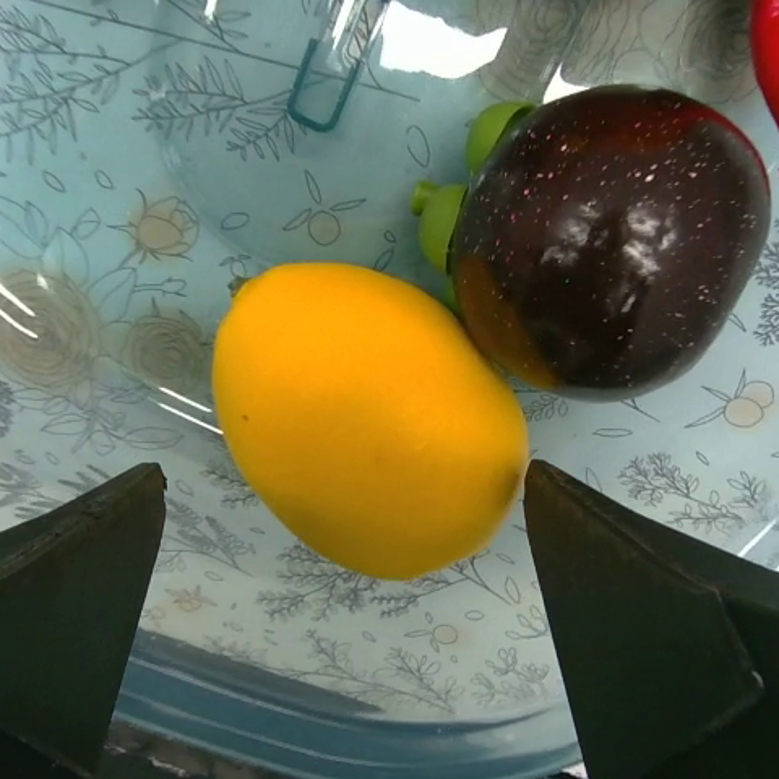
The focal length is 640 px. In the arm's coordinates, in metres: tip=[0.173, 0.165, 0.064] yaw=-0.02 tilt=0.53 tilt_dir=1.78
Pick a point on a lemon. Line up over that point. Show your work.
Lemon: pixel (372, 429)
Where the gripper would land: (343, 478)
Error right in the image ≈ 0.008 m
Error up in the image ≈ 0.017 m
Image right, in the arm's axes = (cos(yaw), sin(yaw)) = (cos(-0.02), sin(-0.02)) = (1.000, -0.020)
Image up, in the arm's axes = (-sin(yaw), cos(yaw)) = (0.020, 1.000)
Move = error right * image right + error up * image up = 0.008 * (1.000, -0.020) + 0.017 * (0.020, 1.000) = (0.008, 0.017) m
Target = tip + move = (0.173, 0.165) + (0.008, 0.017) = (0.181, 0.182) m
Distance to move = sqrt(0.008^2 + 0.017^2) = 0.019 m
Lined up before moving (within 0.02 m)? 0.019 < 0.02, so yes
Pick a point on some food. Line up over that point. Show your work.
Food: pixel (602, 247)
Where the gripper would land: (343, 478)
Error right in the image ≈ 0.048 m
Error up in the image ≈ 0.056 m
Image right, in the arm's axes = (cos(yaw), sin(yaw)) = (cos(-0.02), sin(-0.02)) = (1.000, -0.020)
Image up, in the arm's axes = (-sin(yaw), cos(yaw)) = (0.020, 1.000)
Move = error right * image right + error up * image up = 0.048 * (1.000, -0.020) + 0.056 * (0.020, 1.000) = (0.049, 0.055) m
Target = tip + move = (0.173, 0.165) + (0.049, 0.055) = (0.222, 0.220) m
Distance to move = sqrt(0.049^2 + 0.055^2) = 0.074 m
Lined up before moving (within 0.02 m)? 0.074 >= 0.02, so no
